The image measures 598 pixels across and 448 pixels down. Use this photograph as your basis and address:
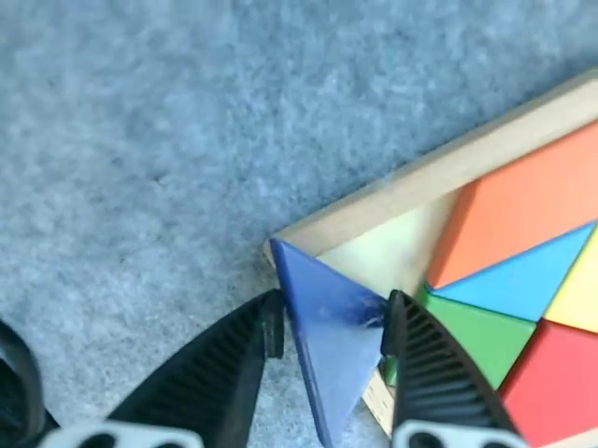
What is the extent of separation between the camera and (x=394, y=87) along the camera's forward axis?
0.373ft

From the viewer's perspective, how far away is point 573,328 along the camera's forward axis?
0.450 feet

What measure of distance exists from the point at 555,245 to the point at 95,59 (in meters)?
0.14

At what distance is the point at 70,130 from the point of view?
0.12 metres

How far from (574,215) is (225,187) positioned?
0.10 metres

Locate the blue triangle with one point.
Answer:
[332, 327]

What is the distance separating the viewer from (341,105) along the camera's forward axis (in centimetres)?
11.5

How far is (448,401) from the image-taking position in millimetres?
83

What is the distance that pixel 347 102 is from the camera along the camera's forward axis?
115 millimetres

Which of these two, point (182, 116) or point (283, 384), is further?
point (283, 384)

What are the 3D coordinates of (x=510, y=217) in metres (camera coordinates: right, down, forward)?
(0.060, 0.000, 0.119)

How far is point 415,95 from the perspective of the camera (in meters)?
0.12

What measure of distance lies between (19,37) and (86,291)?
0.250ft

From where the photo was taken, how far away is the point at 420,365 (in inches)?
3.65

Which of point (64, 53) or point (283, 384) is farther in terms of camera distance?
point (283, 384)

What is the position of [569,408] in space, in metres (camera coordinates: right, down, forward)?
(0.097, 0.067, 0.150)

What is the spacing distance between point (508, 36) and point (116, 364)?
160 millimetres

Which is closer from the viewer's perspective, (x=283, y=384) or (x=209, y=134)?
(x=209, y=134)
